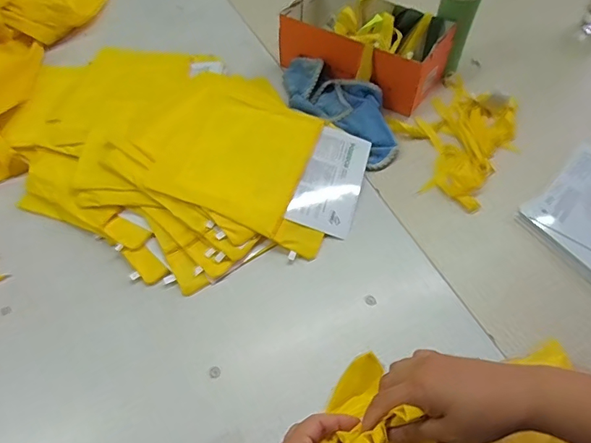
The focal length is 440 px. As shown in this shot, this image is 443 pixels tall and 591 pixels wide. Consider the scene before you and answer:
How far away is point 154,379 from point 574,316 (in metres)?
0.590

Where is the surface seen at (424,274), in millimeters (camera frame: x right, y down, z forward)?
(189, 80, 662)

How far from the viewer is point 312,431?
39.5 cm

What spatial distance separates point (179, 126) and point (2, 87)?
0.422 m

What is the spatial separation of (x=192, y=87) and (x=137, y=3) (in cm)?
44.5

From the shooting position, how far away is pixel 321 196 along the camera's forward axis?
0.726m

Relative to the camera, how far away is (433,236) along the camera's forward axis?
70.3cm

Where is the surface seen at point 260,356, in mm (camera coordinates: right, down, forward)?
(-49, 183, 585)

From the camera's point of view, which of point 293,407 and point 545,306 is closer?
point 293,407

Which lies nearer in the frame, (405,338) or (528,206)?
(405,338)

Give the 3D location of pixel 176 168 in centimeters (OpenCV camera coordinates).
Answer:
(-19.7, -8.7, 72.0)

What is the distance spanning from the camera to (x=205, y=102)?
813 mm

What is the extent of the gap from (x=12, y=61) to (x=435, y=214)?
92.2 centimetres

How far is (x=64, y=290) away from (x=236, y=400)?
0.314m

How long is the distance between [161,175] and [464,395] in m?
0.546

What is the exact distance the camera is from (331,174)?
75.7 centimetres

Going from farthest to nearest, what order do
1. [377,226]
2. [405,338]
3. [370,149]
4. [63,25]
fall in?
1. [63,25]
2. [370,149]
3. [377,226]
4. [405,338]

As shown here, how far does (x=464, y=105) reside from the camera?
34.42 inches

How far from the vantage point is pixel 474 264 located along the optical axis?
678mm

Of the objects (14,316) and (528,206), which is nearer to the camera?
(14,316)

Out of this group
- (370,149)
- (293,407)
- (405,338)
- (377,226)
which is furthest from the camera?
(370,149)

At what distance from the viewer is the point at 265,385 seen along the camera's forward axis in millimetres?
566

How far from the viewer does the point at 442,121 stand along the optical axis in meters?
0.864
